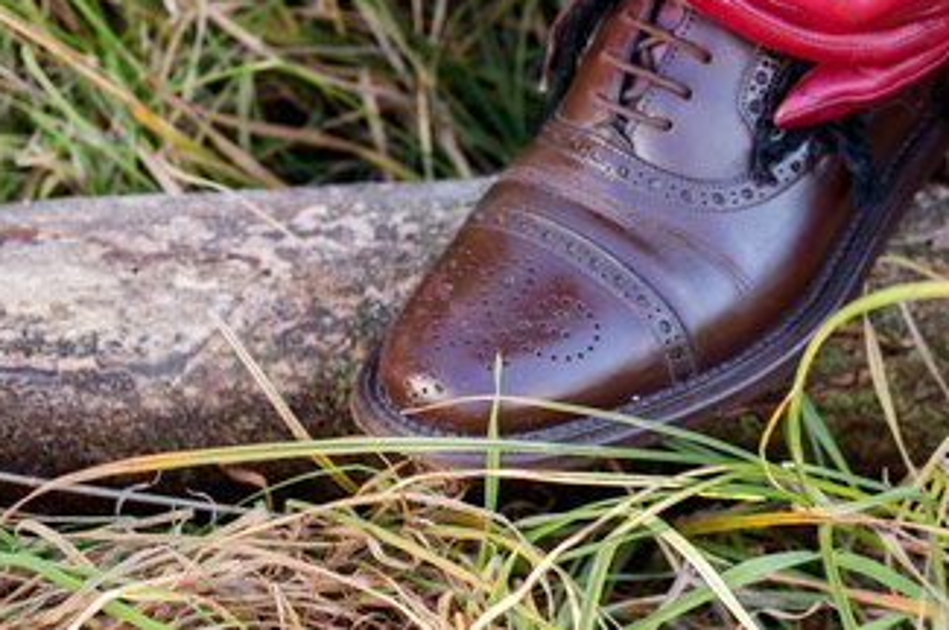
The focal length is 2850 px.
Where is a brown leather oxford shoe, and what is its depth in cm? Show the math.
Location: (640, 246)
Edge pixels: (372, 433), (938, 77)
Span in the image = sqrt((938 - 372)^2 + (433 - 77)^2) = 669 px
True span ≈ 22.2 cm
Depth = focal length * true span / span in the image = 2850 * 22.2 / 669 = 94.6 cm
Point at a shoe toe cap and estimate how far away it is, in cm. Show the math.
Location: (515, 336)
Edge pixels: (383, 342), (667, 333)
Span in the image = sqrt((667 - 383)^2 + (342 - 333)^2) = 284 px
True span ≈ 9.2 cm
Depth = focal length * true span / span in the image = 2850 * 9.2 / 284 = 92.3 cm
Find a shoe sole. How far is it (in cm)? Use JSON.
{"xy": [734, 371], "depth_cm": 94.1}
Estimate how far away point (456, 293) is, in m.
0.933
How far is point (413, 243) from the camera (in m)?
0.995
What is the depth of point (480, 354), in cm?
91.6
